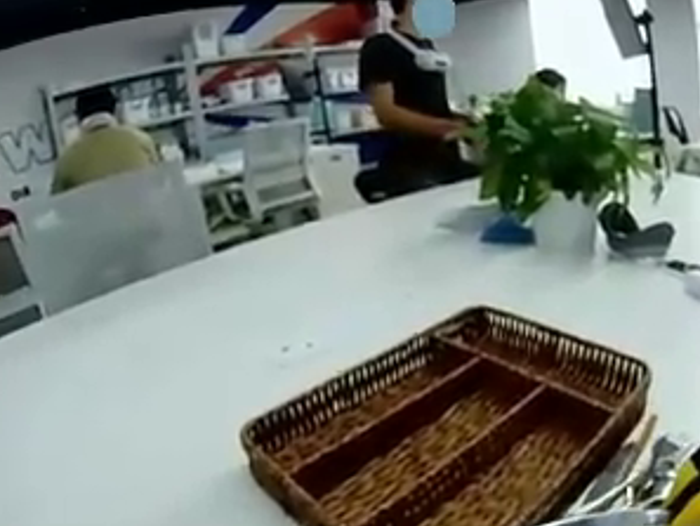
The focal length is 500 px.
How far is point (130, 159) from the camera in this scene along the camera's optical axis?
2.202 m

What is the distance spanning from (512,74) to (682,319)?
5868mm

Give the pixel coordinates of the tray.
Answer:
(444, 442)

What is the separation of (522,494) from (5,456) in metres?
0.603

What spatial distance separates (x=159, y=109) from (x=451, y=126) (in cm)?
439.4

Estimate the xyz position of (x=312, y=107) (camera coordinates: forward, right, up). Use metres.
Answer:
(4.353, -0.318, 1.414)

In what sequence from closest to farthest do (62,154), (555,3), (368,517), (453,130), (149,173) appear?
(368,517) < (149,173) < (453,130) < (62,154) < (555,3)

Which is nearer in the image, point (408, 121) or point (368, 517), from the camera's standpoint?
point (368, 517)

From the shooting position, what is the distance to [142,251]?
115.5 centimetres

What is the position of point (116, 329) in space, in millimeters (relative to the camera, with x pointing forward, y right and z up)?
(844, -429, -111)

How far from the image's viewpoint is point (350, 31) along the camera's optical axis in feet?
19.545

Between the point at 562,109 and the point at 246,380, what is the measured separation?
27.69 inches

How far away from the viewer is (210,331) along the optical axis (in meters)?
0.771

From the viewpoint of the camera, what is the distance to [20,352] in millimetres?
807

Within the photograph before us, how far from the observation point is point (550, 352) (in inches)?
21.34

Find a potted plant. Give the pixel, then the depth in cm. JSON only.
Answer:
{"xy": [562, 159], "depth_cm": 80.2}

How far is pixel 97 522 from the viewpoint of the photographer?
0.382 meters

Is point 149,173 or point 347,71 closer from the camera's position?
point 149,173

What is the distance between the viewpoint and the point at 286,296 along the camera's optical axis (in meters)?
0.876
